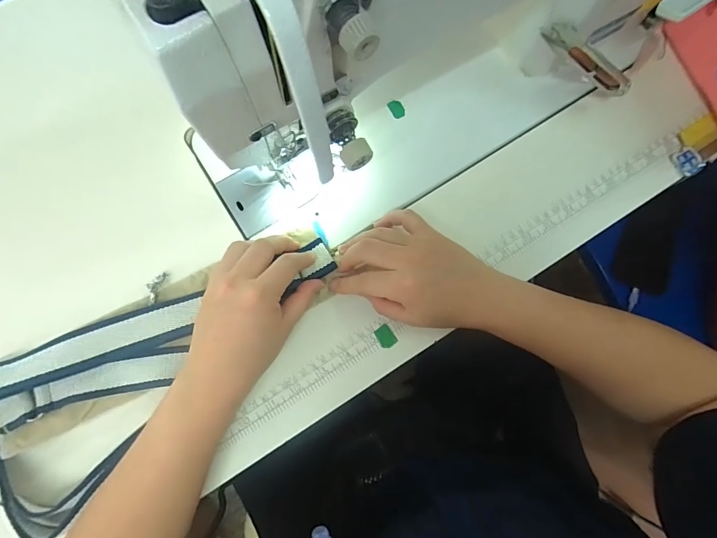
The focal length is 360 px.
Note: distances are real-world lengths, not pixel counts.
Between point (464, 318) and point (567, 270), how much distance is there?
0.383 m

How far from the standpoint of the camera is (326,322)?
0.325 metres

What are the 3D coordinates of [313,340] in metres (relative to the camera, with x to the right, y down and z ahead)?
(-0.040, 0.064, 0.322)

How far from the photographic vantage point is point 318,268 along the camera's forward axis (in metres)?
0.325

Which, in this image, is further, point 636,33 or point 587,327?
point 636,33

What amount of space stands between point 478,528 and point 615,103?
0.416m

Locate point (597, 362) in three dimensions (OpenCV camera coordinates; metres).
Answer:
(0.210, 0.083, 0.317)

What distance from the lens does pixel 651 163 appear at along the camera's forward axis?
368 millimetres

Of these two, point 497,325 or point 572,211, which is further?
point 572,211

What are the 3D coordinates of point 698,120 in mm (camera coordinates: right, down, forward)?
(361, -157, 383)

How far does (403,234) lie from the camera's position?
30.3 centimetres

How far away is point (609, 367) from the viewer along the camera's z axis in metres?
0.317

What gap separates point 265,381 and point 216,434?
0.060m

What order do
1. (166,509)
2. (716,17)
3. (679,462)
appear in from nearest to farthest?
(166,509) → (679,462) → (716,17)

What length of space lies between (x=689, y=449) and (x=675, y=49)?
39.5 centimetres

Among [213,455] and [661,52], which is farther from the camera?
[661,52]

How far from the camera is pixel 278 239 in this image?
302 mm

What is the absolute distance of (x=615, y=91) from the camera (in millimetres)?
351

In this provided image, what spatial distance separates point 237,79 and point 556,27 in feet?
0.998

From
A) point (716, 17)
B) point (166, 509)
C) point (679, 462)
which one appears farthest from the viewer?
point (716, 17)

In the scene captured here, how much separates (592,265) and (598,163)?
0.713ft

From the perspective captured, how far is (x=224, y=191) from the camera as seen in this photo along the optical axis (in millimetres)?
347

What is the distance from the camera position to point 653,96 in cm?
37.9
